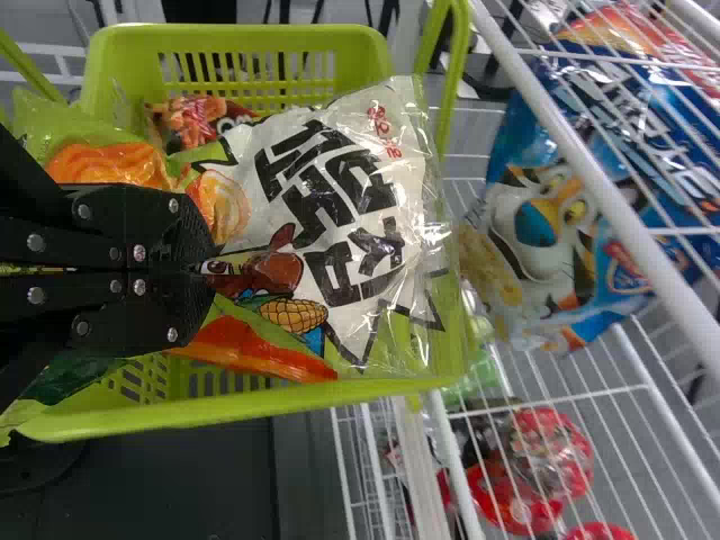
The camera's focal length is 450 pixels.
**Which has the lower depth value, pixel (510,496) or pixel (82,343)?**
Pixel (82,343), I think.

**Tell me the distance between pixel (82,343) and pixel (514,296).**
~40.8 centimeters

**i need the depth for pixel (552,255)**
Roughly 41.3 centimeters from the viewpoint.

